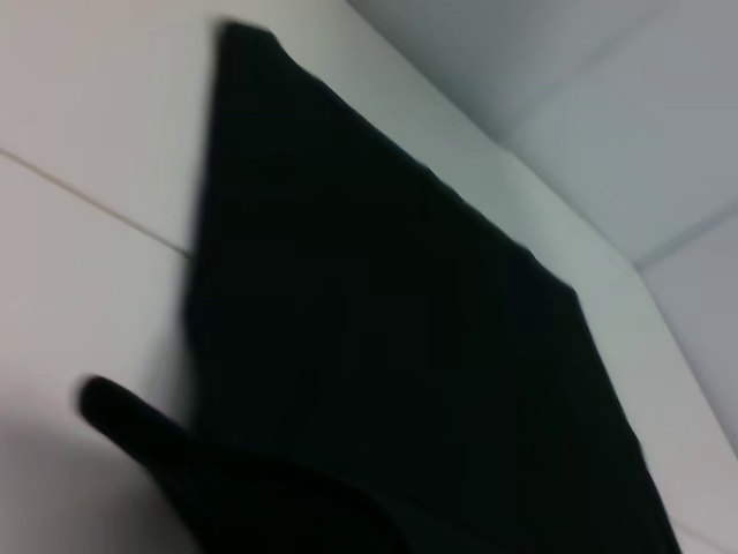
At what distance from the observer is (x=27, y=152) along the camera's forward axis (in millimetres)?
305

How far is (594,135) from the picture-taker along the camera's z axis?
3.221ft

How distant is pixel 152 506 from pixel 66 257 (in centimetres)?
10.7

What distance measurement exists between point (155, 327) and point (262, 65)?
0.287 metres

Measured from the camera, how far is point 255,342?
13.30 inches

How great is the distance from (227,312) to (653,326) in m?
0.823

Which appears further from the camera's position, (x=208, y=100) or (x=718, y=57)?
(x=718, y=57)

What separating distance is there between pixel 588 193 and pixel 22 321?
3.029 feet

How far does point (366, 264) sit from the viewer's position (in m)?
0.466

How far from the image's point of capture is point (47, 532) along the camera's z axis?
219 millimetres

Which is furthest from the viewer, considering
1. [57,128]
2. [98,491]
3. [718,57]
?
[718,57]

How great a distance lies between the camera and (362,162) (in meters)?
0.560

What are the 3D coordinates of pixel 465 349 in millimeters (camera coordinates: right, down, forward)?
(75, 49, 507)

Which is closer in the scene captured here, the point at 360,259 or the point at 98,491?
the point at 98,491

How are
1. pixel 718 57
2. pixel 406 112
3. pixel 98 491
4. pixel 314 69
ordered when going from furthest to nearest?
1. pixel 718 57
2. pixel 406 112
3. pixel 314 69
4. pixel 98 491

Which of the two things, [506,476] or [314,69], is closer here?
[506,476]

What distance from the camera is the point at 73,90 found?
0.353 meters

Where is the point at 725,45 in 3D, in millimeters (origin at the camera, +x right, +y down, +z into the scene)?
(462, -299, 898)

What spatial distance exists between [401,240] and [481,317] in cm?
9.4

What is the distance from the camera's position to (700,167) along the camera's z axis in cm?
101.4

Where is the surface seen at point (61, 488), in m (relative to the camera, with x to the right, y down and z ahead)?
(-0.097, 0.068, 0.231)

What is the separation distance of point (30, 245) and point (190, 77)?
0.205 metres

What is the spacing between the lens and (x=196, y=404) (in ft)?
0.961
